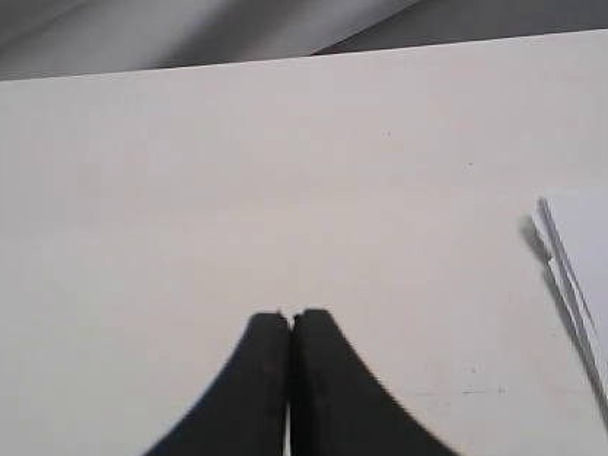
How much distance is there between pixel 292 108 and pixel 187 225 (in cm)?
17.0

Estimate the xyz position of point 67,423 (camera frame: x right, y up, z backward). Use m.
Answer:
(-0.115, -0.095, -0.353)

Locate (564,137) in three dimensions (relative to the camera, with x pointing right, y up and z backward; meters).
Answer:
(0.186, 0.065, -0.518)

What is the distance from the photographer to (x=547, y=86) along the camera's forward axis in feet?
1.908

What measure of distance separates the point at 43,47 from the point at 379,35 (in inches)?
17.37

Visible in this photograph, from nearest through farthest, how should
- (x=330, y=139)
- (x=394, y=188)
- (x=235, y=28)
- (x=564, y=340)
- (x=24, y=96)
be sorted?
1. (x=564, y=340)
2. (x=394, y=188)
3. (x=330, y=139)
4. (x=24, y=96)
5. (x=235, y=28)

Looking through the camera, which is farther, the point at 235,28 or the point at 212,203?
the point at 235,28

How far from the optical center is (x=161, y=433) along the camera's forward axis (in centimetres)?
34.3

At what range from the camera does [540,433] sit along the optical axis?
12.64 inches

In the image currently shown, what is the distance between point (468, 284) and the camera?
0.403 meters

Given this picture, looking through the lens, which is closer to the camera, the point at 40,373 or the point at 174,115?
the point at 40,373

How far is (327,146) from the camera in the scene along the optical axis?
1.782 feet

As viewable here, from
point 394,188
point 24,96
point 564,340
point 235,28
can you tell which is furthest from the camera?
point 235,28

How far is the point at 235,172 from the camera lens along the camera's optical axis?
1.727 ft

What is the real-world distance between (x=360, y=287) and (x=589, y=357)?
0.403ft

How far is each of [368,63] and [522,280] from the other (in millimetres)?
319

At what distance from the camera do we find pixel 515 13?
0.921 m

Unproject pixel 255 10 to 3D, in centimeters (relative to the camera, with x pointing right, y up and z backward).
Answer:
(-6.1, 27.6, -90.3)

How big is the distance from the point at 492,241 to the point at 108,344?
229 mm

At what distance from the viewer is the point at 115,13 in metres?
0.903

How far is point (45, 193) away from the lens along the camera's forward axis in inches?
20.87

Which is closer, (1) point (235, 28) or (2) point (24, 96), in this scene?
(2) point (24, 96)

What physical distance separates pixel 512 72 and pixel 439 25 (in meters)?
0.343
